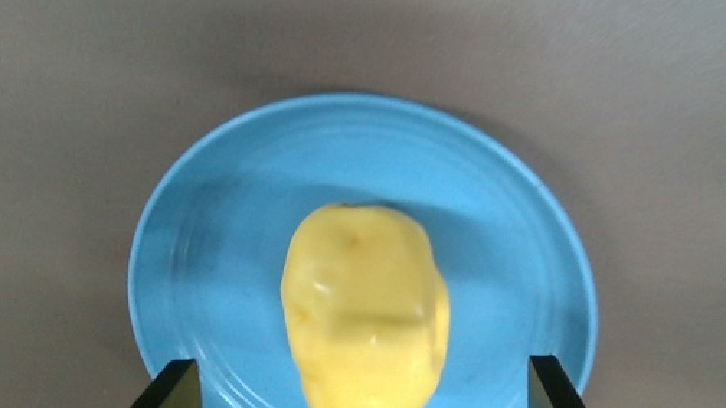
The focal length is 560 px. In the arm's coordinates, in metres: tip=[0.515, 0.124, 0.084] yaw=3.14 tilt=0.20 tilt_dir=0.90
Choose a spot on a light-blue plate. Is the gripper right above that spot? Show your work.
Light-blue plate: pixel (223, 212)
Where the gripper would land: (383, 314)
Offset right in the picture ~ -0.076 m
Offset up in the picture ~ 0.021 m
Picture right, in the arm's axes = (cos(yaw), sin(yaw)) = (cos(3.14), sin(3.14)) = (-1.000, 0.002)
Picture up, in the arm's axes = (-sin(yaw), cos(yaw)) = (-0.002, -1.000)
Move = offset right * picture right + offset up * picture up = -0.076 * (-1.000, 0.002) + 0.021 * (-0.002, -1.000) = (0.076, -0.021) m
New position = tip + move = (0.515, 0.124) + (0.076, -0.021) = (0.591, 0.103) m
Length of the move = sqrt(0.076**2 + (-0.021)**2) = 0.079 m
Lined up (within 0.02 m)? 0.079 >= 0.02, so no
